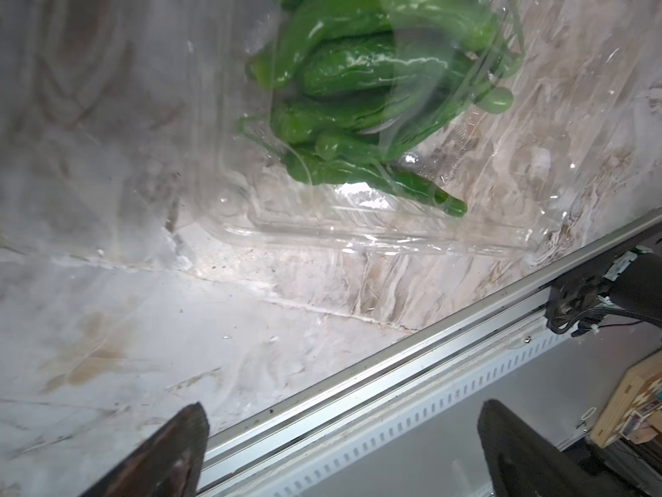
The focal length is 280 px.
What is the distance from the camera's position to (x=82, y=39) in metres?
0.110

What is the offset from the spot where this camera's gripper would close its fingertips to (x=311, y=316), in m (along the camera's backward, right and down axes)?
(-0.105, -0.018, -0.007)

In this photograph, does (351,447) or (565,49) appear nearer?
(565,49)

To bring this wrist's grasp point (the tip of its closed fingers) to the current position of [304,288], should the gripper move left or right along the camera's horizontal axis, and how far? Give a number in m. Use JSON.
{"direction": "left", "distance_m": 0.022}

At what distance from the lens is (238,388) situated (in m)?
0.205

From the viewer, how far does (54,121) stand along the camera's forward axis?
0.383 ft

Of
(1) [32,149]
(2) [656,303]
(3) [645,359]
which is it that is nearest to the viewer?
(1) [32,149]

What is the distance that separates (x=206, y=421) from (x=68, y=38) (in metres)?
0.138

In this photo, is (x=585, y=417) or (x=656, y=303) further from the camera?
(x=585, y=417)

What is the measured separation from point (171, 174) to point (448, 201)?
159 millimetres

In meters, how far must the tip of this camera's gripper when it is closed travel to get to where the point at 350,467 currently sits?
0.273

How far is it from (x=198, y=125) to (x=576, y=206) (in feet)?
1.008

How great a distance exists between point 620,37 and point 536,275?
18.3cm

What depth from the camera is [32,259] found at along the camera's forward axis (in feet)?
0.436

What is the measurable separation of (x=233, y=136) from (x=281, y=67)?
0.126 ft

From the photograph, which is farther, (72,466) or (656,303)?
(656,303)

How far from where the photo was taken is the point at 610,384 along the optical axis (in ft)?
1.670

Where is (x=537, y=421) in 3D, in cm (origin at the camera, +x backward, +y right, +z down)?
(-46.1, 36.3, 28.4)

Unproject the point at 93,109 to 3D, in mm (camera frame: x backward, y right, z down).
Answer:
(-119, -95, -52)

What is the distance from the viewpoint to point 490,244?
0.747 feet

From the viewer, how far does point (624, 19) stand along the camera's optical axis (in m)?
0.179

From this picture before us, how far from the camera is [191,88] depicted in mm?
125

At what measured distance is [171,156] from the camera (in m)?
0.133

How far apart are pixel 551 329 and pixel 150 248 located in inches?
15.59

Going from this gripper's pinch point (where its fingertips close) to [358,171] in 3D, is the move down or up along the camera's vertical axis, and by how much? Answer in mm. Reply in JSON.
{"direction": "up", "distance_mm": 89}

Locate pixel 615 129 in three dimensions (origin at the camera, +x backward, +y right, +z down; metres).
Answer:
(-0.220, 0.234, -0.091)

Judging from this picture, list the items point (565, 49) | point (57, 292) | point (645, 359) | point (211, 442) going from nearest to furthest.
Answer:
point (57, 292) → point (565, 49) → point (211, 442) → point (645, 359)
